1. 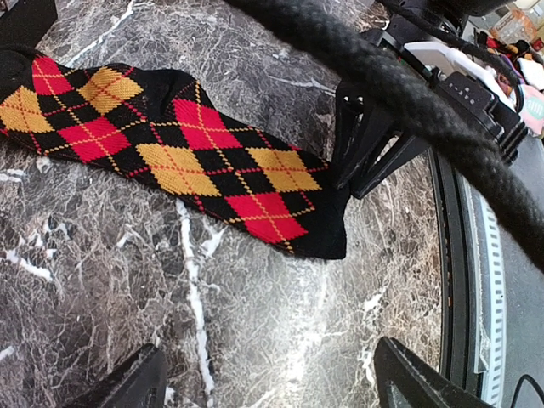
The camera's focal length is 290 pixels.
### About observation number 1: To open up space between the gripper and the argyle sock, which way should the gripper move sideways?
right

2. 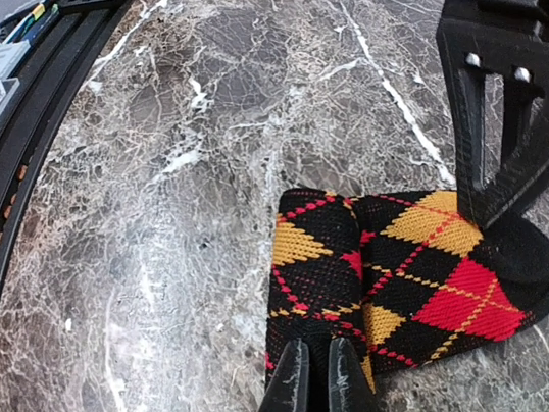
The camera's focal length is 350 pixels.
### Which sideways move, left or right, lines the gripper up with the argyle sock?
right

